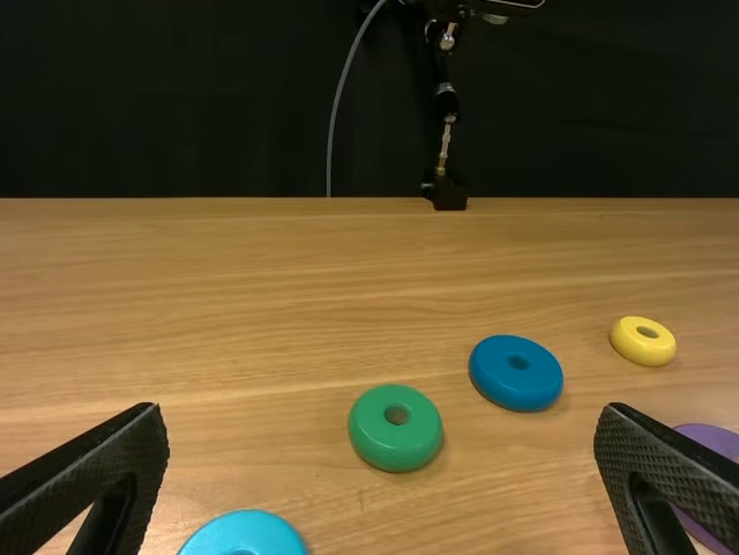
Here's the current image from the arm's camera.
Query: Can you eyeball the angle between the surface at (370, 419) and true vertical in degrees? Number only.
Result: 86
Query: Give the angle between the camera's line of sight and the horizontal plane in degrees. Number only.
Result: 31
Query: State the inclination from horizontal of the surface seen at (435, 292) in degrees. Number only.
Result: 0
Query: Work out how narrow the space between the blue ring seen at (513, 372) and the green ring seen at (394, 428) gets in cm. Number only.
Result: 4.9
